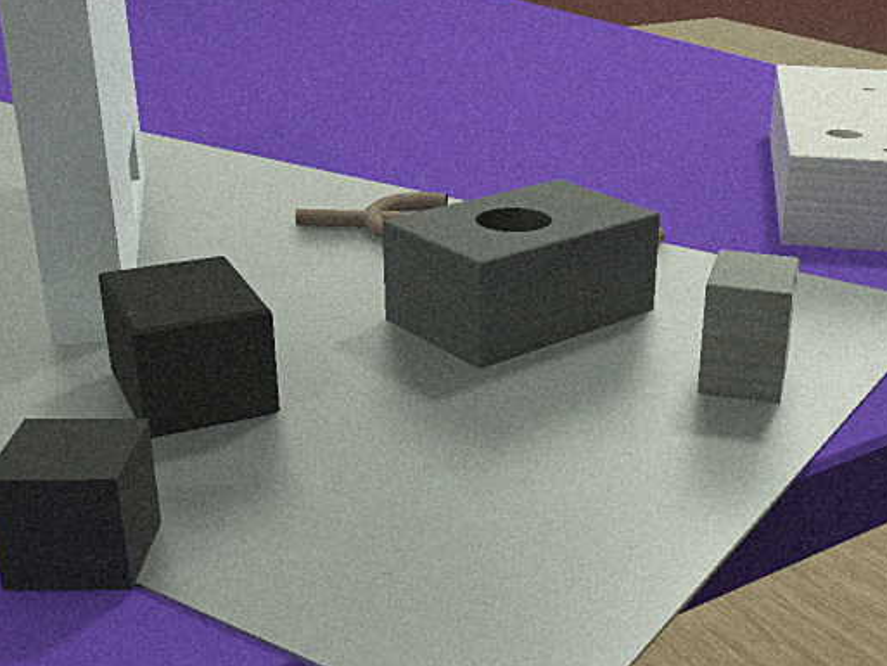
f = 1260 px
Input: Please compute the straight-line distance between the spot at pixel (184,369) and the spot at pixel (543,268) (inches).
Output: 4.0
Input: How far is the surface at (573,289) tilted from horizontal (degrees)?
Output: 90
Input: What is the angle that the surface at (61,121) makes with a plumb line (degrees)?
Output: 0
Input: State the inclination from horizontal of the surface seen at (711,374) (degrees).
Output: 90
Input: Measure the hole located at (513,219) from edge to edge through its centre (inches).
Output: 0.9
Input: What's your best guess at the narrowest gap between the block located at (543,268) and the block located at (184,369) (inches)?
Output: 1.8
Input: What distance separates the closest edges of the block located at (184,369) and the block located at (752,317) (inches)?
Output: 4.3
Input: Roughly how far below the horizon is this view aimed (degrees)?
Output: 23
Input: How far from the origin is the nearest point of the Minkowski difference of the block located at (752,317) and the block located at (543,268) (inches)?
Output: 1.3
